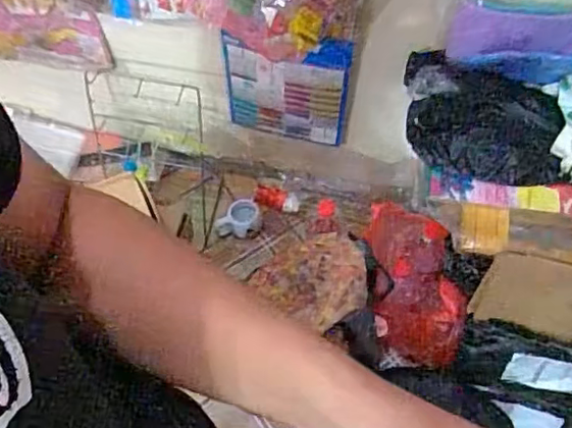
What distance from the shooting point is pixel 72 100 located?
142.4 cm

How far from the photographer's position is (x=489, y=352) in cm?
110.2

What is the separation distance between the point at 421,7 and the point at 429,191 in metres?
0.327

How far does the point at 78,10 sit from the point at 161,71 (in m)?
0.199

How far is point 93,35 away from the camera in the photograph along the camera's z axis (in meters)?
1.278

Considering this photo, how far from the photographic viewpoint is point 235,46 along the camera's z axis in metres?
1.194

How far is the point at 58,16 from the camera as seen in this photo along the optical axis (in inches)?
49.19

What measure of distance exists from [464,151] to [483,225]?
139mm

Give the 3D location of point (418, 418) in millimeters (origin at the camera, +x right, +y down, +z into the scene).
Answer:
(70, 108, 324)

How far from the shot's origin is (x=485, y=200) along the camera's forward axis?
985mm

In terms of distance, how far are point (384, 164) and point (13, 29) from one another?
84.1cm

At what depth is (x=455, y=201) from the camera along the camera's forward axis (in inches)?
38.89

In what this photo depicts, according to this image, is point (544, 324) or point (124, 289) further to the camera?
point (544, 324)

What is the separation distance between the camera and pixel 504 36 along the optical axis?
981 mm

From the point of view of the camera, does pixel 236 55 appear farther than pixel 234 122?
No

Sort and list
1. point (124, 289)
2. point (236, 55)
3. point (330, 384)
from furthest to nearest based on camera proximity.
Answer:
point (236, 55)
point (124, 289)
point (330, 384)

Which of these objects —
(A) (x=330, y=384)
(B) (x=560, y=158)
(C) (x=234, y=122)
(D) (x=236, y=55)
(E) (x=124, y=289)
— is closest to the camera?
(A) (x=330, y=384)

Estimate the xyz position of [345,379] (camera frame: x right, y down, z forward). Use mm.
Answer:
(33, 90, 335)

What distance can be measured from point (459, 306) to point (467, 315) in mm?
21

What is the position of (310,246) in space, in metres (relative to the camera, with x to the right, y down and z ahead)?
(0.051, 0.063, 1.228)

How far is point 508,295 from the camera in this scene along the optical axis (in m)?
1.013

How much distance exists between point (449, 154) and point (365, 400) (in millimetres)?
771

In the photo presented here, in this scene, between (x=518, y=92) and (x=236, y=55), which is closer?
(x=518, y=92)
